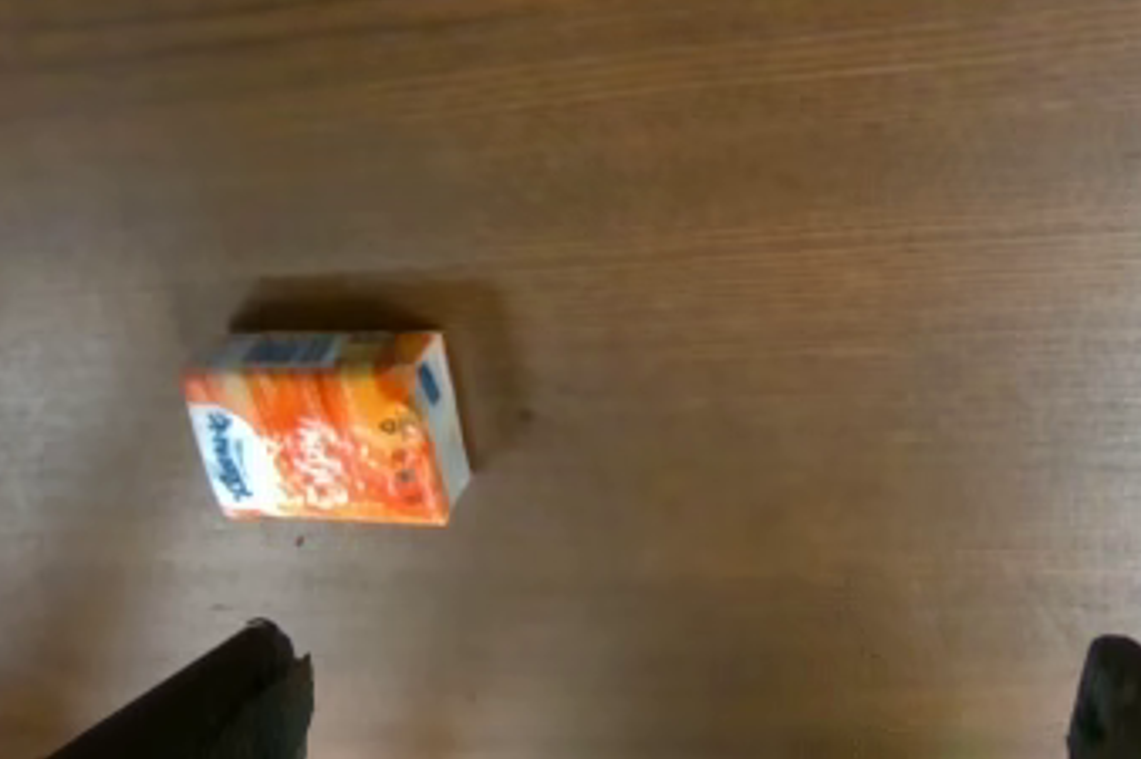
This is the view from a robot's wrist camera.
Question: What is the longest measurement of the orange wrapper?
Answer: It measures roughly 0.076 m.

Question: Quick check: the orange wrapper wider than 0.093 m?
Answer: No

